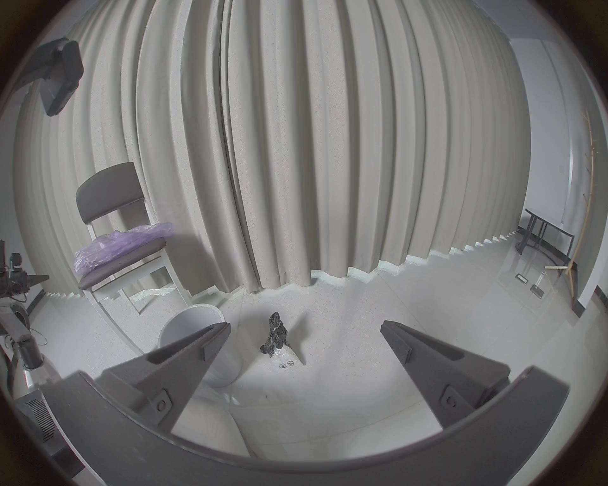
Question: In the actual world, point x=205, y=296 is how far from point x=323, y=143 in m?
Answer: 1.000 meters.

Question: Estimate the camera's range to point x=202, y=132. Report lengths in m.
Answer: 0.508 meters.

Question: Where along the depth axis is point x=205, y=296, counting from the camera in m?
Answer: 0.846 meters.

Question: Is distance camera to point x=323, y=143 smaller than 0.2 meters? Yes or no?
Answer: No.

